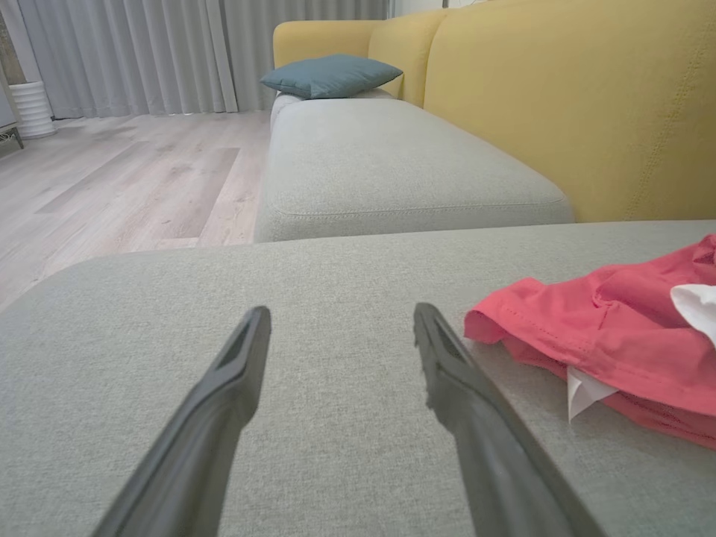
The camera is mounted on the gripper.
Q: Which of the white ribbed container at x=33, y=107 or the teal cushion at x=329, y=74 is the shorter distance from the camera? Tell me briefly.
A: Going with the teal cushion.
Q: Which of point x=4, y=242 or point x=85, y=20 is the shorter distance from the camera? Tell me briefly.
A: Going with point x=4, y=242.
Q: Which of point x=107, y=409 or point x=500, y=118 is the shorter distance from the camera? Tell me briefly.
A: Going with point x=107, y=409.
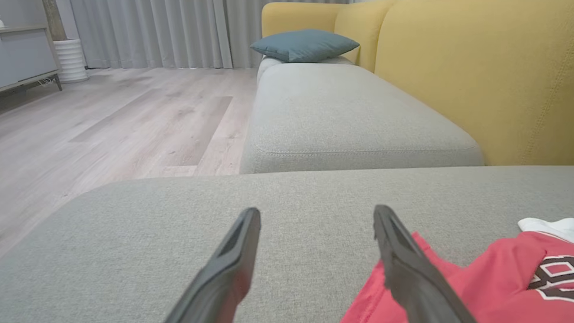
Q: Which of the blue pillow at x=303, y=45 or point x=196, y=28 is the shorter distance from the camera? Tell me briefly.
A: Going with the blue pillow at x=303, y=45.
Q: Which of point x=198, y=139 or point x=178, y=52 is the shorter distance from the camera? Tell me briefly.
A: Going with point x=198, y=139.
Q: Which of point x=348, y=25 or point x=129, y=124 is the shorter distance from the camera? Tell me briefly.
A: Going with point x=129, y=124.
